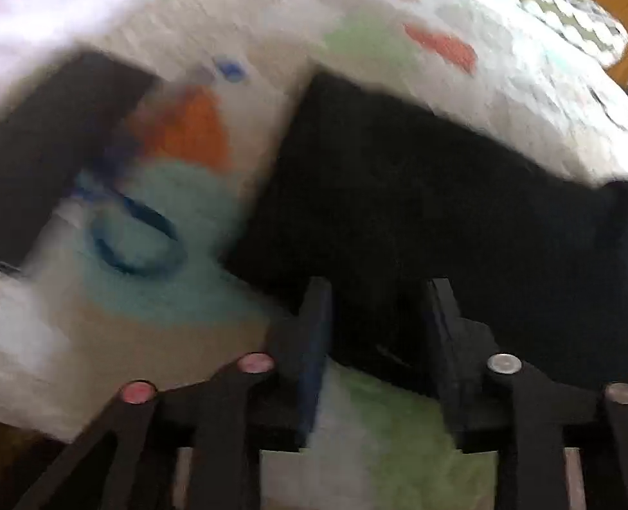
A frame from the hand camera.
Q1. What's the range from the camera to the spot at (508, 63) (centimeters)?
A1. I'd estimate 40.4 centimetres.

Q2. Compared with the spot at (212, 202), is the spot at (317, 299) closer to the camera?
A2. yes

Q3. How far away does the spot at (59, 279) sit from the point where this was shot (centimeters)?
A3. Looks like 14.1 centimetres.

Q4. I'd like the distance from the camera to the spot at (133, 329). I need it in centimeters.
A4. About 14.4 centimetres from the camera.

Q5. Could you estimate how far the spot at (172, 126) is from the camera (centimeters)?
A5. Maybe 20.5 centimetres.

Q6. Distance, the spot at (317, 299) to the spot at (59, 279) (centimeters)?
A6. Estimated: 11.2 centimetres.

Q7. What's the depth to the spot at (397, 485) (centimeters)?
A7. The spot at (397, 485) sits about 14.3 centimetres away.

Q8. I want to know how far the spot at (133, 329) is from the spot at (397, 485). I need it in centimeters.
A8. Best guess: 12.1 centimetres.

